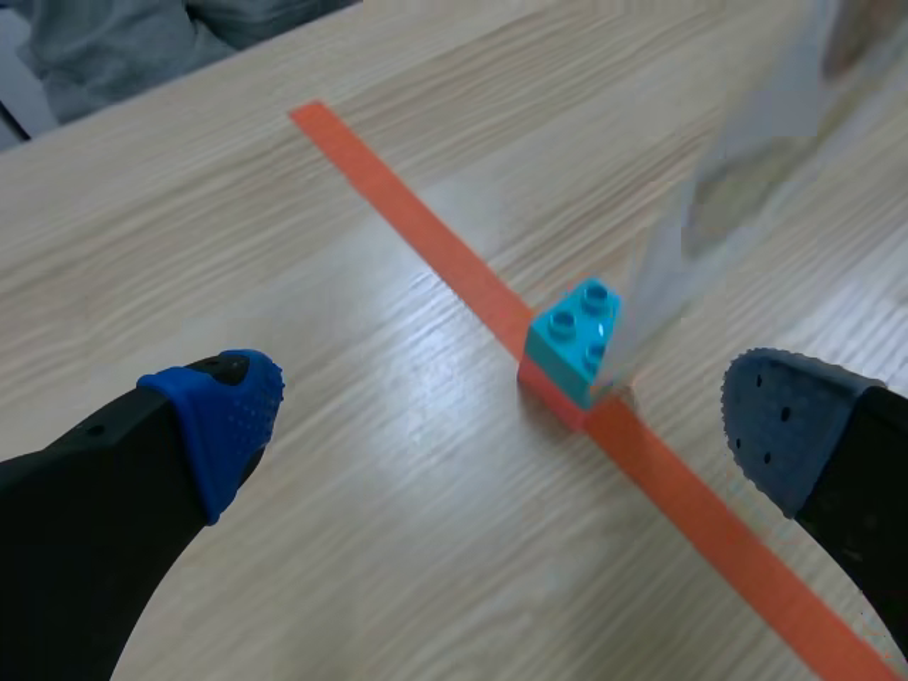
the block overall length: 3.7 cm
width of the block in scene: 2.6 cm
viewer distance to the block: 18.6 cm
